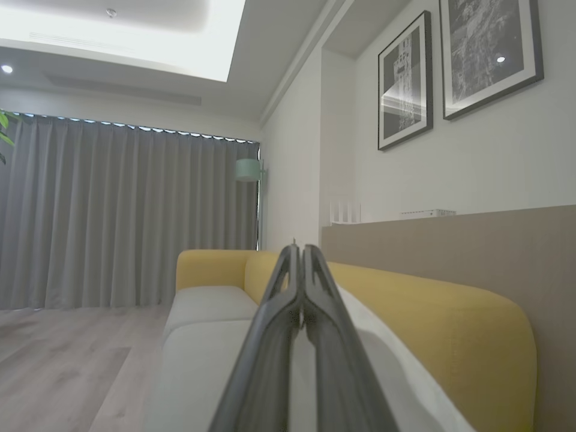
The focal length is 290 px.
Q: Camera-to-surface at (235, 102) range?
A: About 3.60 m
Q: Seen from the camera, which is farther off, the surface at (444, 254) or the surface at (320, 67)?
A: The surface at (320, 67)
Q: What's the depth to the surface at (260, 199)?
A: About 3.91 m
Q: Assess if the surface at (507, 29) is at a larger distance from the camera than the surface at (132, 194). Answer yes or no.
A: No
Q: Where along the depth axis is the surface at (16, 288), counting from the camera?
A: About 3.04 m
